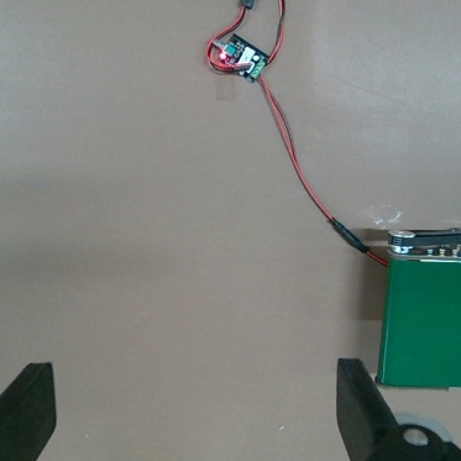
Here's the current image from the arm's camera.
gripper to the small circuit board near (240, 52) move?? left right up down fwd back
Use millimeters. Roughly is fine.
Right 23 mm / up 184 mm / forward 391 mm.
